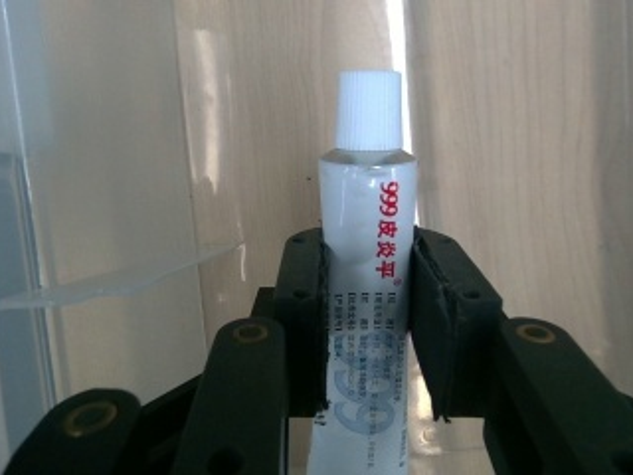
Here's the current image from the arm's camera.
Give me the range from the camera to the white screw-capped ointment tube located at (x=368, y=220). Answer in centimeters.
9.3 cm.
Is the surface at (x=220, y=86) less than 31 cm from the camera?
Yes.
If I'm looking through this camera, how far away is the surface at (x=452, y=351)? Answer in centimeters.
7.6 cm.
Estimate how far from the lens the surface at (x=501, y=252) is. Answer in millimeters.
170 mm.
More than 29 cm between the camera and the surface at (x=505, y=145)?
No.
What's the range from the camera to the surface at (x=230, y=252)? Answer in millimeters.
170 mm.
